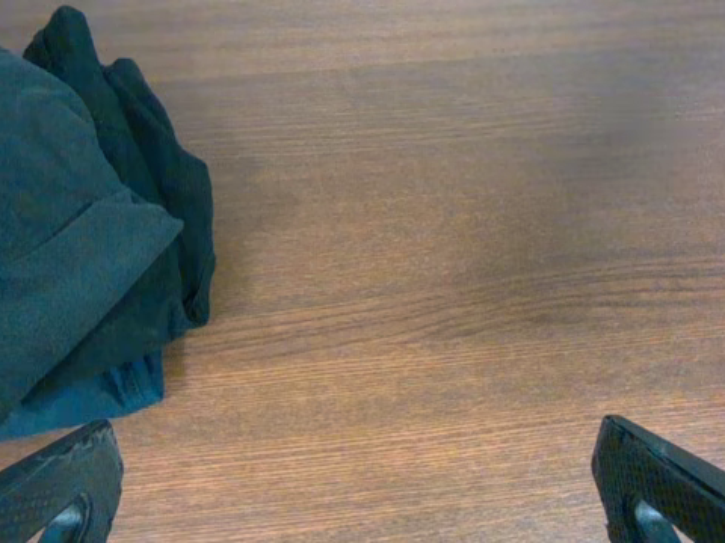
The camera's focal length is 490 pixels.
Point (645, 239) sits 14.3 inches from the camera.
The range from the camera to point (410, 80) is 17.5 inches.
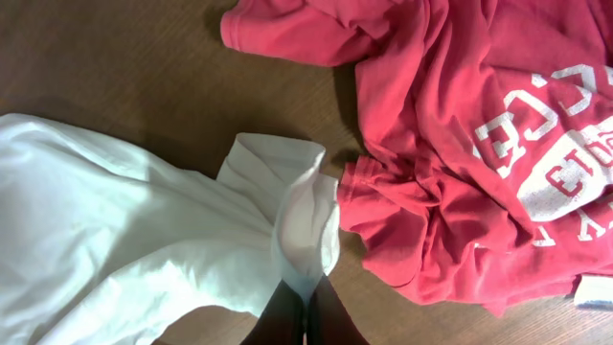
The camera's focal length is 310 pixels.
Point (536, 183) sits 10.9 inches from the camera.
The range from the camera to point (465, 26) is 9.4 inches.
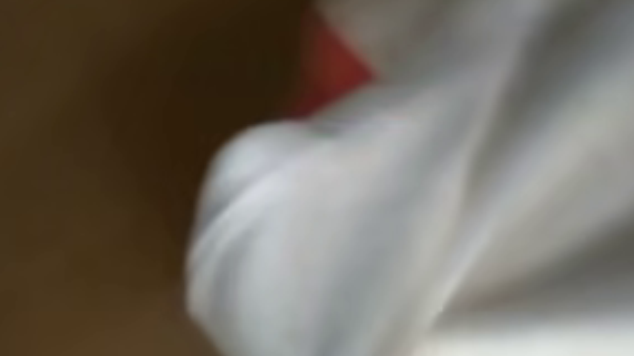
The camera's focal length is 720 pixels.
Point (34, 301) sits 20.1 inches from the camera.
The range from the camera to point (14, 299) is 20.3 inches.
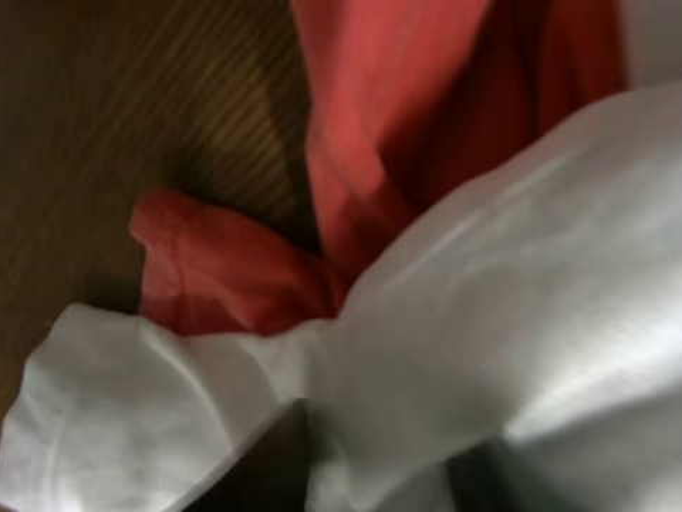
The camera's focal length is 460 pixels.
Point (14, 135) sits 5.6 inches from the camera.
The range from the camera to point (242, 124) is 4.7 inches.
